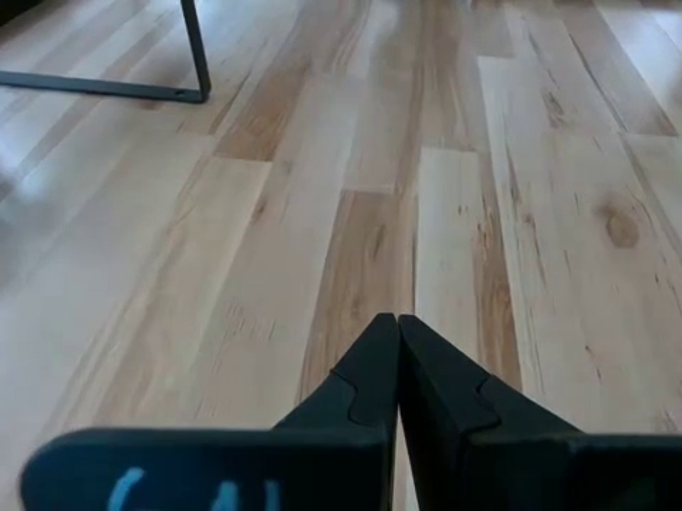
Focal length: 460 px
Operator: which one closer to camera, the surface at [588, 94] or the surface at [206, 406]?
Robot: surface at [206, 406]
Operator: The surface at [206, 406] and the surface at [340, 243]: distance? (Unit: cm) Number only.
Robot: 10.0
Operator: how far is it the surface at [370, 393] to the surface at [675, 195]
(Unit: cm) Number only.
Robot: 28.1
Operator: Camera distance of the surface at [95, 466]? (Unit: cm) Number only.
Robot: 3.5
Operator: I wonder if the surface at [370, 393] is further away from the camera than the surface at [537, 146]. Write 1 for yes and 0 for no.
Robot: 0
Operator: What's the distance between the surface at [95, 466] and the surface at [588, 94]? (Unit: cm) Number only.
Robot: 39.8
Operator: What's the depth to the surface at [675, 195]? (Unit: cm) Number only.
Robot: 26.2
